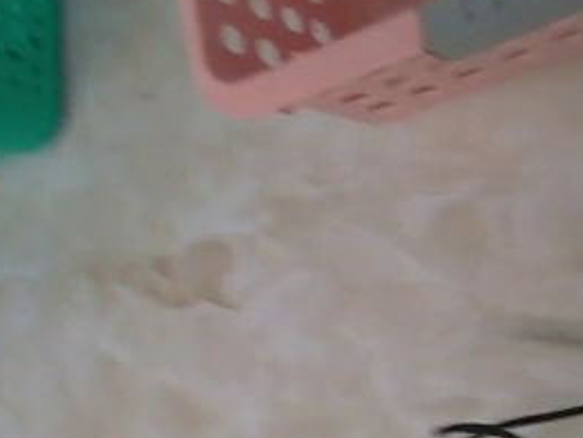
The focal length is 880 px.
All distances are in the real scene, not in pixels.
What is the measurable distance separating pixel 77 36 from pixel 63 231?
83 millimetres

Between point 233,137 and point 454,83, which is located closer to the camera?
point 454,83

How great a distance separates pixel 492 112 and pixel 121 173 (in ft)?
0.516

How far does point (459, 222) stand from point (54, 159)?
190 millimetres

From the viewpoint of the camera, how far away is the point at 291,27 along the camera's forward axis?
277 mm

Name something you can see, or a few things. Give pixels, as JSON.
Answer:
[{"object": "loose black cable", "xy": [550, 423]}]

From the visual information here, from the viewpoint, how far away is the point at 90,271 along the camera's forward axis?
365 millimetres

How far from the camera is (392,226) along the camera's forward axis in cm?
29.0

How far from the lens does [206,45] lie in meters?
0.236

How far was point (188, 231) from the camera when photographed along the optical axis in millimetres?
338

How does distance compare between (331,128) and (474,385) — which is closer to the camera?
(474,385)

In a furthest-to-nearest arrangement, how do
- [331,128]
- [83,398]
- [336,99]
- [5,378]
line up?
[5,378], [83,398], [331,128], [336,99]

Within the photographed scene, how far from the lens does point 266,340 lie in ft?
1.027

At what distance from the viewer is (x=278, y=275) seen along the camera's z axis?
0.313 metres

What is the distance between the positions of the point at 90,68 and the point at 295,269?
0.136 m

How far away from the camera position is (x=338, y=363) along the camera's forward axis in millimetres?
296

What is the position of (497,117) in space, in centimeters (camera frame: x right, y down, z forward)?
(6.3, -3.1, 27.5)

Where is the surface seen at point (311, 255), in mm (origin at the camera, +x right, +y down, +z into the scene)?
(7, 13, 307)
